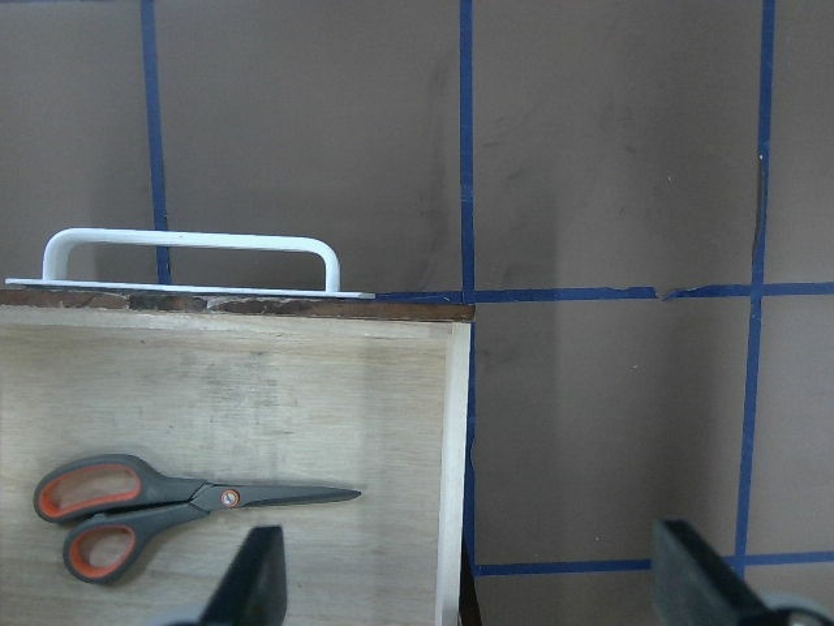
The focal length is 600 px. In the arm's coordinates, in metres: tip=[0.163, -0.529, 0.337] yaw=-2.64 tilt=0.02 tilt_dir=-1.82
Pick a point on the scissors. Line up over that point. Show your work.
Scissors: at (146, 501)
Going straight down, the gripper lands at: (435, 378)
Gap right in the picture ≈ -0.179 m
Gap up in the picture ≈ -0.072 m
Picture right, in the arm's axes = (cos(yaw), sin(yaw)) = (cos(-2.64), sin(-2.64)) = (-0.877, -0.481)
Picture up, in the arm's axes = (-sin(yaw), cos(yaw)) = (0.481, -0.877)
Move = gap right * picture right + gap up * picture up = -0.179 * (-0.877, -0.481) + (-0.072) * (0.481, -0.877) = (0.122, 0.149) m
Goal = tip + move = (0.163, -0.529) + (0.122, 0.149) = (0.285, -0.380) m
Distance to move = sqrt(0.122^2 + 0.149^2) = 0.193 m
Lined up to begin with (within 0.02 m)? 0.193 >= 0.02, so no
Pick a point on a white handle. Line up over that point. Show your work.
White handle: at (56, 254)
Going straight down, the gripper lands at: (435, 378)
Gap right in the picture ≈ -0.213 m
Gap up in the picture ≈ 0.080 m
Picture right, in the arm's axes = (cos(yaw), sin(yaw)) = (cos(-2.64), sin(-2.64)) = (-0.877, -0.481)
Picture up, in the arm's axes = (-sin(yaw), cos(yaw)) = (0.481, -0.877)
Move = gap right * picture right + gap up * picture up = -0.213 * (-0.877, -0.481) + 0.080 * (0.481, -0.877) = (0.225, 0.032) m
Goal = tip + move = (0.163, -0.529) + (0.225, 0.032) = (0.388, -0.497) m
Distance to move = sqrt(0.225^2 + 0.032^2) = 0.227 m
Lined up to begin with (within 0.02 m)? 0.227 >= 0.02, so no
